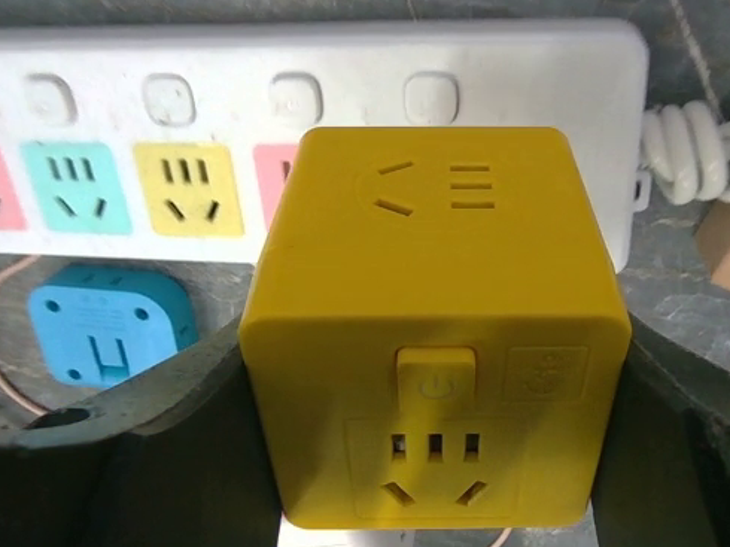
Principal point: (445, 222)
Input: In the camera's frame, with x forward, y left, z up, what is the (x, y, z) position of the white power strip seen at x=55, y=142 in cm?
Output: [21.3, 13.0, 2.7]
